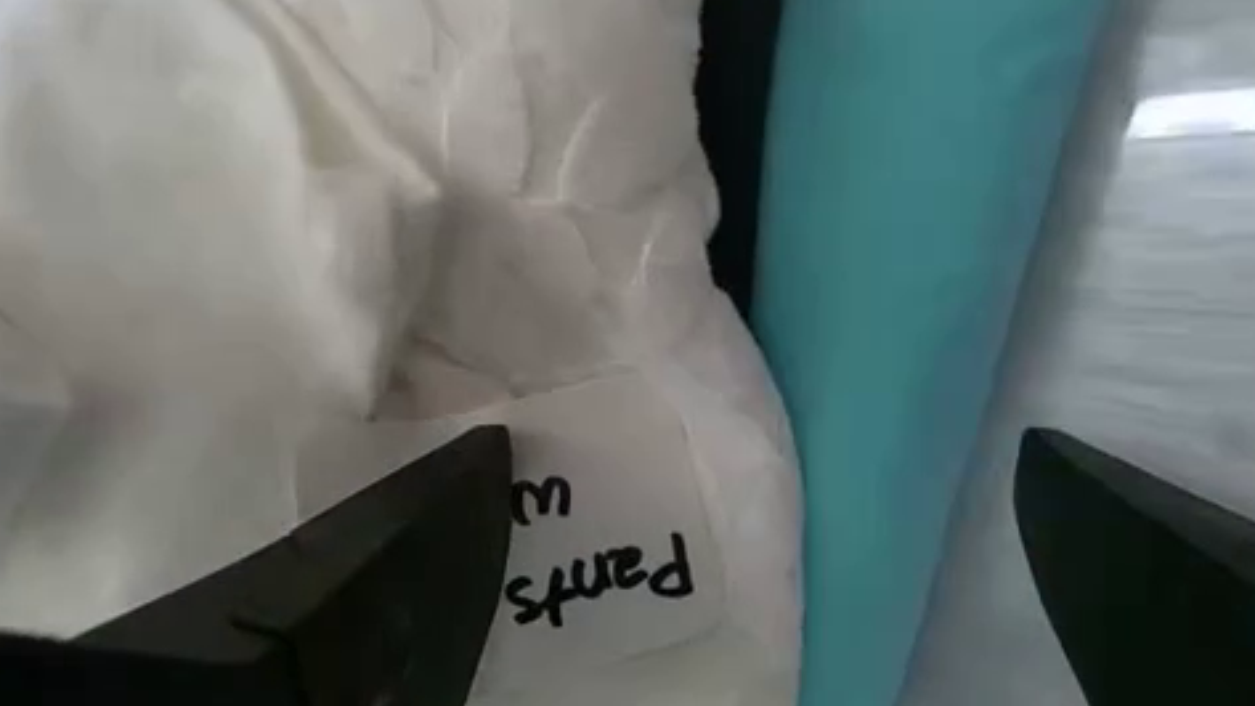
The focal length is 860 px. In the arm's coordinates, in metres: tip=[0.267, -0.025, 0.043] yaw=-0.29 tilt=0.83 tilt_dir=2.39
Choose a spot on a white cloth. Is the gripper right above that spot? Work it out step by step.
White cloth: pixel (600, 558)
Spot straight below the gripper: (764, 467)
Error right in the image ≈ -0.012 m
Error up in the image ≈ -0.010 m
Image right, in the arm's axes = (cos(yaw), sin(yaw)) = (cos(-0.29), sin(-0.29)) = (0.958, -0.286)
Image up, in the arm's axes = (-sin(yaw), cos(yaw)) = (0.286, 0.958)
Move = error right · image right + error up · image up = -0.012 · (0.958, -0.286) + (-0.010) · (0.286, 0.958) = (-0.014, -0.006) m
Target = tip + move = (0.267, -0.025) + (-0.014, -0.006) = (0.253, -0.031) m
Length of the move = √((-0.014)² + (-0.006)²) = 0.015 m
Lined up (within 0.02 m)? 0.015 < 0.02, so yes
